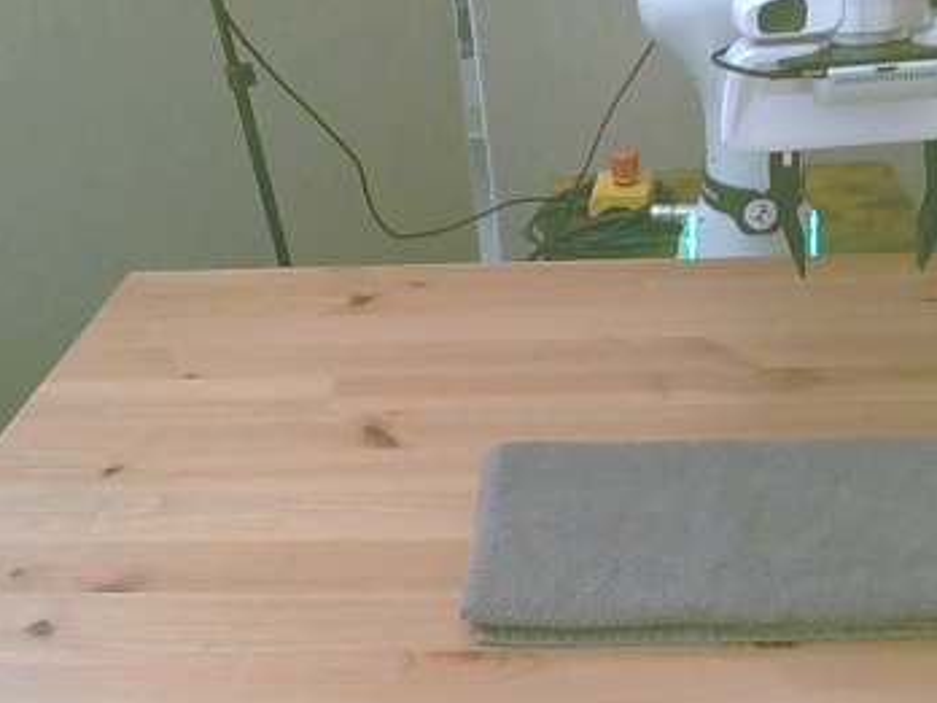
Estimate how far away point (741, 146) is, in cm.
71.8
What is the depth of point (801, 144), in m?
0.72
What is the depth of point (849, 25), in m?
0.66
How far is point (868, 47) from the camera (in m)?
0.67
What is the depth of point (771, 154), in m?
0.73
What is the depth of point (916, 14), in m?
0.66
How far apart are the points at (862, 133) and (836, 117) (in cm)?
2.2
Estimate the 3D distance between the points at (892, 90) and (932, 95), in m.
0.03
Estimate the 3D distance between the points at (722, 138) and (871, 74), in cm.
10.6
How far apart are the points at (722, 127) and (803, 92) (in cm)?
5.8
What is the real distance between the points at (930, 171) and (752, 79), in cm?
14.4
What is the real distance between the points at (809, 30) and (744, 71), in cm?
4.9
